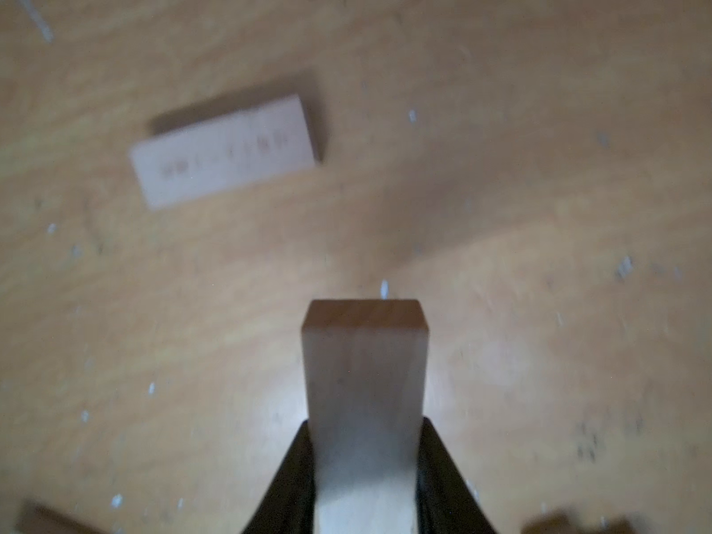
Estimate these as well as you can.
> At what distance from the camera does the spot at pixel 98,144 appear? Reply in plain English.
The spot at pixel 98,144 appears at a camera distance of 13.4 cm.
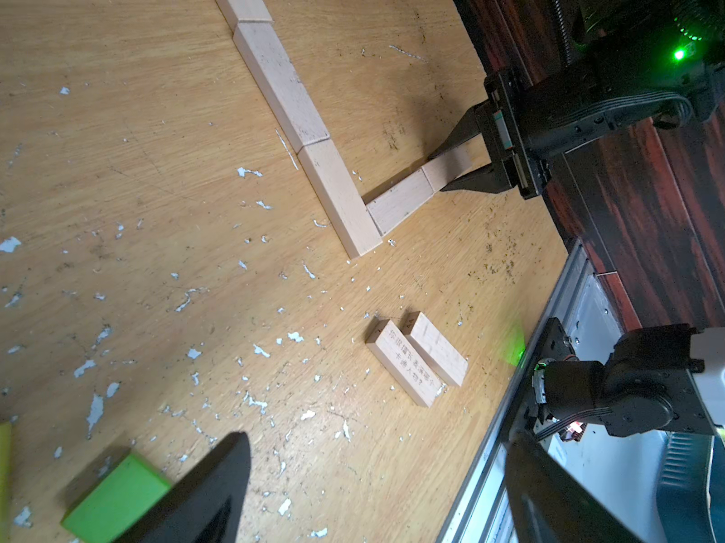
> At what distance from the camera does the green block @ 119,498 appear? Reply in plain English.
The green block @ 119,498 appears at a camera distance of 13.7 cm.
